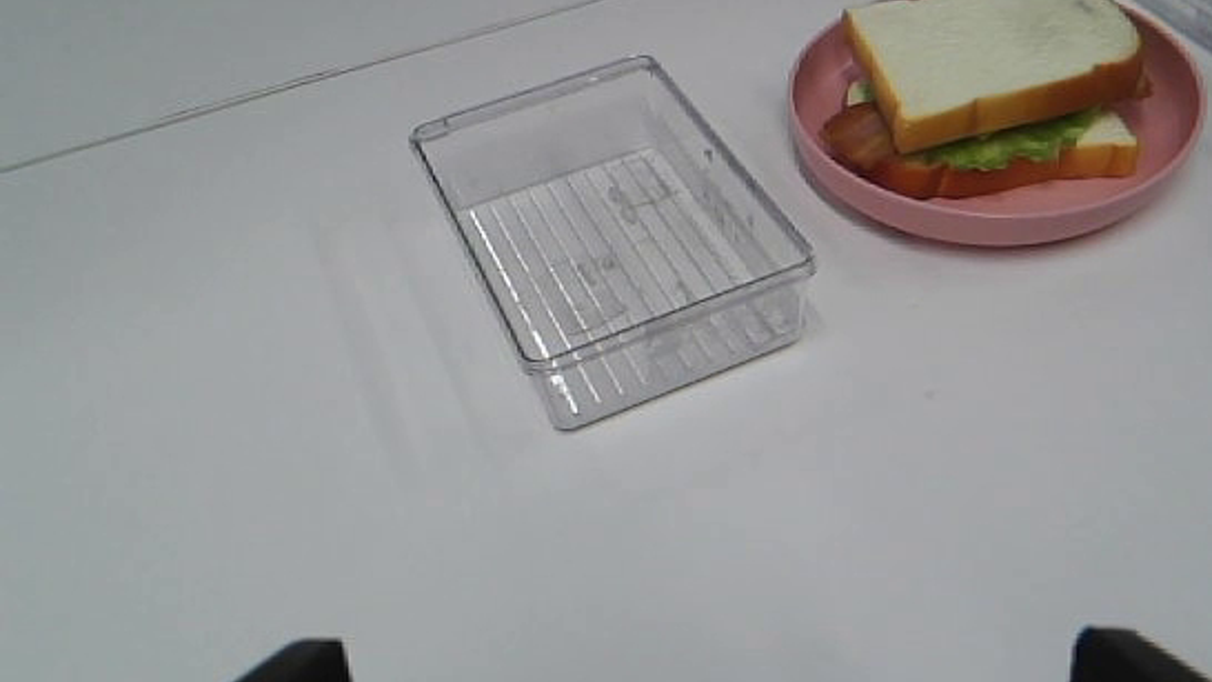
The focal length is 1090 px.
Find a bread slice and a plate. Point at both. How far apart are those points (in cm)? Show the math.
Bread slice: at (973, 58), depth ≈ 53.3 cm
Plate: at (1062, 209), depth ≈ 53.2 cm
Gap in the image plane ≈ 8.5 cm
Depth gap = 53.3 - 53.2 = 0.1 cm
Total distance = √(gap in the image plane² + depth gap²) = √(8.5² + 0.1²) = 8.5 cm
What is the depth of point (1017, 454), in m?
0.448
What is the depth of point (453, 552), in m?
0.436
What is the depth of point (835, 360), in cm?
49.0
